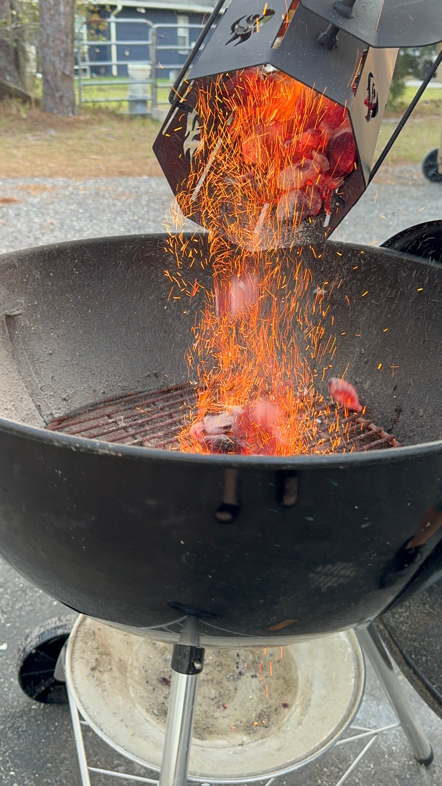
Operator: Guess the length of the glowing red charcoal at pixel (x=341, y=152).
Robot: 0.2 feet
Operator: Tell me the distance from the camera to the grill leg at pixel (x=394, y=692).
A: 1.5 feet B: 2.3 feet C: 5.0 feet D: 3.4 feet
Robot: C
Operator: What's the camera's distance to the glowing red charcoal at pixel (x=341, y=152)?
A: 0.8 feet B: 1.4 feet C: 4.6 feet D: 2.6 feet
Robot: C
